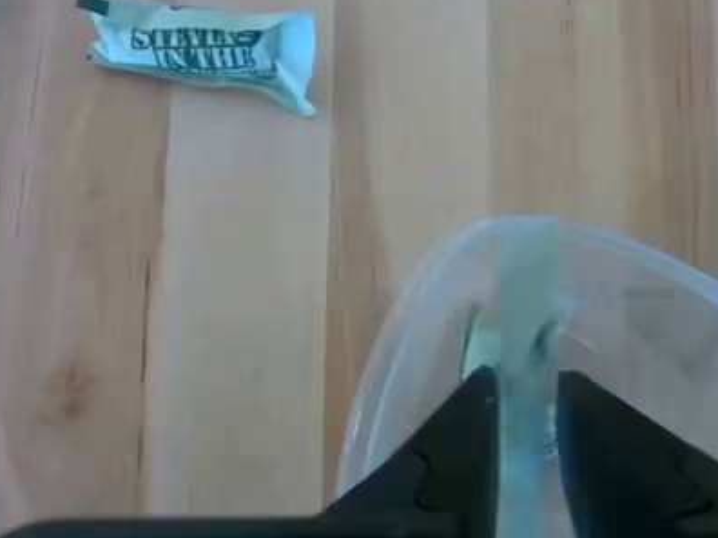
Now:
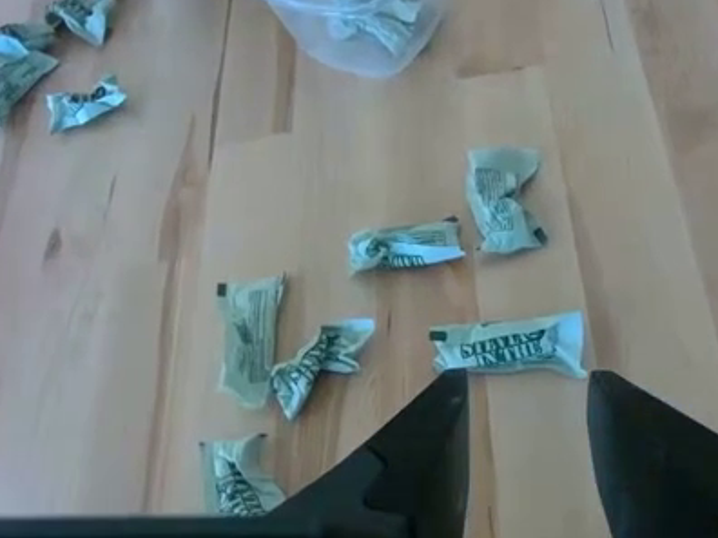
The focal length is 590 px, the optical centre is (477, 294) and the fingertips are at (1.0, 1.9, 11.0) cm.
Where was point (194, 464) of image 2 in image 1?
out of view
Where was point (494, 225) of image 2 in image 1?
out of view
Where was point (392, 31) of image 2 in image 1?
out of view
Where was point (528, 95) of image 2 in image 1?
out of view
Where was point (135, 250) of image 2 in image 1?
out of view
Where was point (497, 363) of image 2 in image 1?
[188, 69]
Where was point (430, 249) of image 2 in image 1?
out of view
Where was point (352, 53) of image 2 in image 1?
out of view
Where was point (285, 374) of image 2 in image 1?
out of view
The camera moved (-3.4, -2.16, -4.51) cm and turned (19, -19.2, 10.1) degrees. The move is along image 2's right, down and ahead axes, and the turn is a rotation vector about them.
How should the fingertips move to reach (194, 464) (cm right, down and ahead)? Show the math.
Match in image 1: out of view, so can't triangulate
Depth ~ 24.5 cm
Right of the camera = (x - centre x) * depth / focal length = (194 - 477) * 24.5 / 590 = -11.8 cm
Down from the camera = (y - centre y) * depth / focal length = (464 - 294) * 24.5 / 590 = 7.1 cm
Offset = (right, down, depth) - fingertips = (-11.8, 7.1, 24.5) - (1.0, 1.9, 11.0) = (-12.8, 5.2, 13.5) cm
If I closed now, would that point be between the fingertips? no
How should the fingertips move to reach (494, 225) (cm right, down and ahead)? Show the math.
Match in image 1: out of view, so can't triangulate
Depth ~ 25.5 cm
Right of the camera = (x - centre x) * depth / focal length = (494 - 477) * 25.5 / 590 = 0.7 cm
Down from the camera = (y - centre y) * depth / focal length = (225 - 294) * 25.5 / 590 = -3.0 cm
Offset = (right, down, depth) - fingertips = (0.7, -3.0, 25.5) - (1.0, 1.9, 11.0) = (-0.3, -4.9, 14.5) cm
If I closed now, would that point be between the fingertips? no
